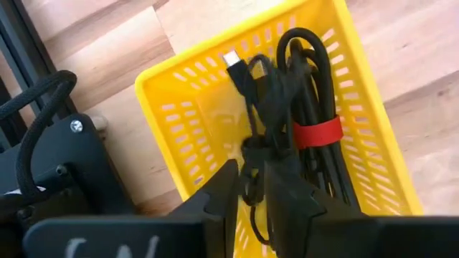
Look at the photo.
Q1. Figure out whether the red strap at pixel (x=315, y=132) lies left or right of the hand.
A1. Right

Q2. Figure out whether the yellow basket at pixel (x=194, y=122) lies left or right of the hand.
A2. Left

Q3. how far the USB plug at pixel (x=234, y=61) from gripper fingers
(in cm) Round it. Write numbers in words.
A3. Six centimetres

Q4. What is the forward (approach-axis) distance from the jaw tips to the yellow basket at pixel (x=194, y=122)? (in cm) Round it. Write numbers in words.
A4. Six centimetres

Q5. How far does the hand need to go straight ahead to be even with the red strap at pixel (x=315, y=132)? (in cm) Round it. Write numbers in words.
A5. Two centimetres

